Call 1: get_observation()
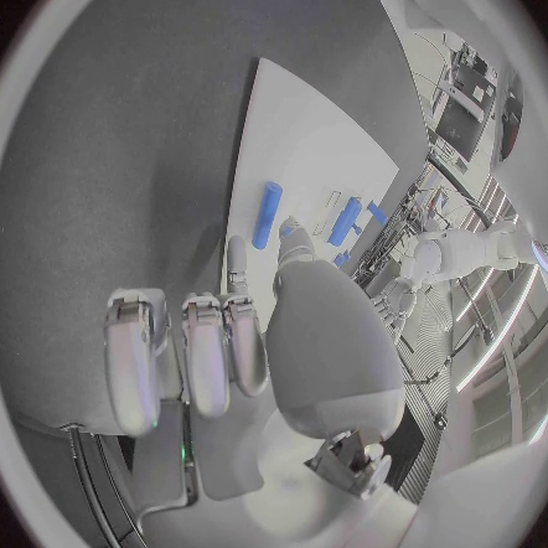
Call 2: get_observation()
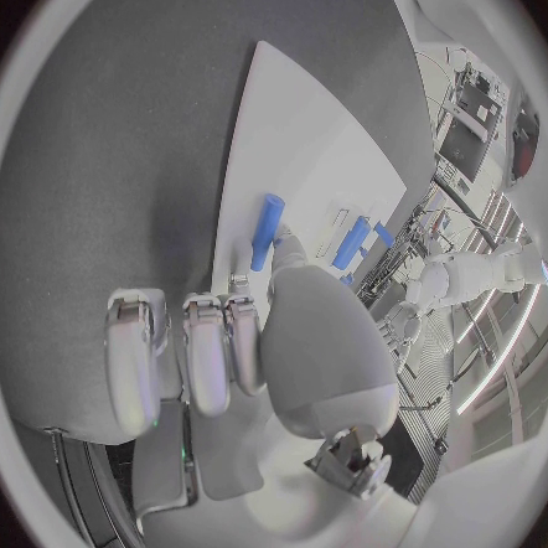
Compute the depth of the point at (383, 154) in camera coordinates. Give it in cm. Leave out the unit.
16.4
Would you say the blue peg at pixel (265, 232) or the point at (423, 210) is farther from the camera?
point at (423, 210)
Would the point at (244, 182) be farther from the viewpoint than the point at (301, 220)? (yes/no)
no
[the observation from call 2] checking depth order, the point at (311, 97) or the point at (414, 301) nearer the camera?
point at (311, 97)
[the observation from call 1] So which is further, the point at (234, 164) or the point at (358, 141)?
point at (358, 141)
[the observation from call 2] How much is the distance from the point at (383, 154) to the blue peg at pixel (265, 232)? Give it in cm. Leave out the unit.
18.1
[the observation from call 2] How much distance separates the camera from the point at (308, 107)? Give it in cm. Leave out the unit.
8.5
